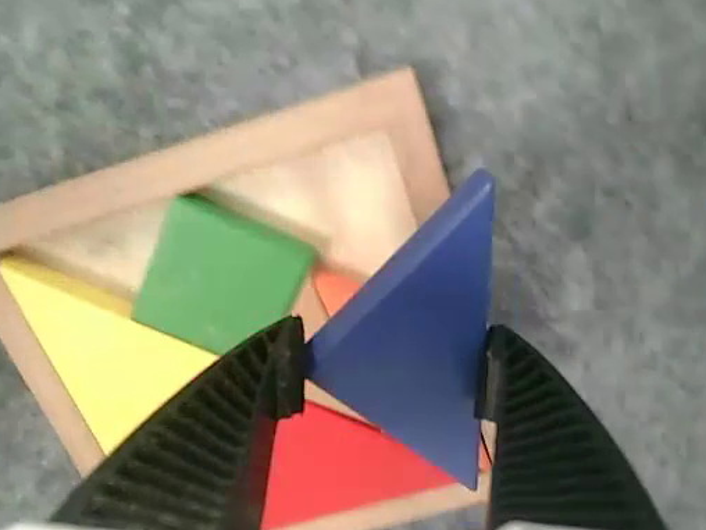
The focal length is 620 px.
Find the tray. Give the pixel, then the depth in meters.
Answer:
[191,181], 0.153 meters

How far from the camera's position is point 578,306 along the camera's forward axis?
0.555 ft

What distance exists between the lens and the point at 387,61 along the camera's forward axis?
146mm

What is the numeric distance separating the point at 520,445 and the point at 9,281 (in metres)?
0.130

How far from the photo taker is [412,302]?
0.389 ft

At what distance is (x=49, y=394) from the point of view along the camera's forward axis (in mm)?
171

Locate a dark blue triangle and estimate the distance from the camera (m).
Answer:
(416,319), 0.121 m

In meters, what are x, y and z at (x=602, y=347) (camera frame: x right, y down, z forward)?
(0.069, 0.023, 0.173)

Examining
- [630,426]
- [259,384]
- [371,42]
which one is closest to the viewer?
[259,384]

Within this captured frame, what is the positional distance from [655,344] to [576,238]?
40mm

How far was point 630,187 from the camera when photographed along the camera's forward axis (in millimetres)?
157

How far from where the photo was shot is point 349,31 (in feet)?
0.472

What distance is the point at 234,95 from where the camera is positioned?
0.492 feet

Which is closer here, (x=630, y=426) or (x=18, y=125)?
(x=18, y=125)

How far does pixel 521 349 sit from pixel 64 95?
12.0 centimetres

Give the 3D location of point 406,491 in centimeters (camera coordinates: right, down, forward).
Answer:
(1.5, 6.5, 18.2)

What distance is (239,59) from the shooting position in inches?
5.78

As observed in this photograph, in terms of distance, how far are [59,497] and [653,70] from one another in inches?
8.07

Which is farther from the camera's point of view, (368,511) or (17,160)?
(368,511)
